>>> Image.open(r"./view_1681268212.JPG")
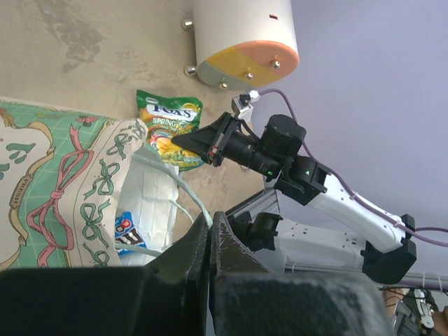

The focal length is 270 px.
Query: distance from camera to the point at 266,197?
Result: About 93.6 cm.
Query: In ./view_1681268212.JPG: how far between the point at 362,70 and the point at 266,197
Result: About 47.8 cm.
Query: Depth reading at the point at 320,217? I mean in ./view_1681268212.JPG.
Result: About 91.3 cm.
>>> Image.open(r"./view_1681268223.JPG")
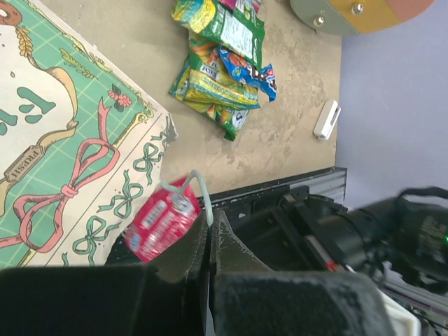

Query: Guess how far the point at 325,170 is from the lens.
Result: About 75.5 cm.
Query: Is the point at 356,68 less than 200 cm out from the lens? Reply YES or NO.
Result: YES.
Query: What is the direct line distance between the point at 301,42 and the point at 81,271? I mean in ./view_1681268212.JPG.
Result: About 92.0 cm.
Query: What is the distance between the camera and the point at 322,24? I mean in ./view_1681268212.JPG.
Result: About 78.3 cm.
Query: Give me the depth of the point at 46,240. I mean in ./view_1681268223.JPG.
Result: About 15.3 cm.
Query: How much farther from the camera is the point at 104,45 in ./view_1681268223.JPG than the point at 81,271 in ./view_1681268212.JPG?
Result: 32.1 cm.
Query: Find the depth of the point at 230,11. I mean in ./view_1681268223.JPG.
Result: About 40.4 cm.
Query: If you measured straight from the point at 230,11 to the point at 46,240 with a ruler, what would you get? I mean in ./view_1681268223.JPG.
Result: About 38.9 cm.
